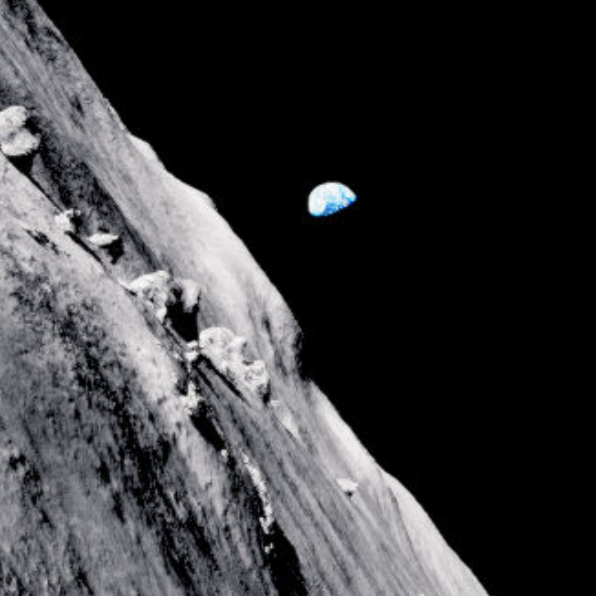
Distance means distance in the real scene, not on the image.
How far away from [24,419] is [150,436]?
1260cm

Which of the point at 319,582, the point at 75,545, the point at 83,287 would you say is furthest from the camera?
the point at 319,582

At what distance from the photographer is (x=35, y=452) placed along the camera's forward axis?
12.3 m

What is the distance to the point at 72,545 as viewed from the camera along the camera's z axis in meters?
10.6

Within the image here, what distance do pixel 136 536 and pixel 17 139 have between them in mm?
56294

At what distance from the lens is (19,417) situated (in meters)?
12.8

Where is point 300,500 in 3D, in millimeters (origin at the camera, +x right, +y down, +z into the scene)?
(347, 26167, 76658)

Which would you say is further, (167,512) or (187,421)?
(187,421)

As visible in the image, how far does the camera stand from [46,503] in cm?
1097

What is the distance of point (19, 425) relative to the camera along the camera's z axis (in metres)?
12.5

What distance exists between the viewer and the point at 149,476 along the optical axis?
20.4 metres

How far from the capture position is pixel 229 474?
118ft

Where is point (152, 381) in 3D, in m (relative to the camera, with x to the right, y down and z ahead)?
(-8.29, 4.72, 33.78)

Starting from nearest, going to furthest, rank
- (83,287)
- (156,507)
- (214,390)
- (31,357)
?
(31,357)
(156,507)
(83,287)
(214,390)

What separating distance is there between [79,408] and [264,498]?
26.4 m

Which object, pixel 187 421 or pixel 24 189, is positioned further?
pixel 24 189

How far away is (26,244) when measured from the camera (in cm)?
3320

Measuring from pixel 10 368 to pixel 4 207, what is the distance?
94.8ft

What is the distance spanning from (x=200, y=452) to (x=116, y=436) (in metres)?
13.3

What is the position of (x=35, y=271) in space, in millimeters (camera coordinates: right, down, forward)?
(-12131, -1246, 27413)

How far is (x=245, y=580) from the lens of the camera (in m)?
24.5

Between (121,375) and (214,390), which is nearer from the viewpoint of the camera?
(121,375)

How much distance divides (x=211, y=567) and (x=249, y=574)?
9487 millimetres
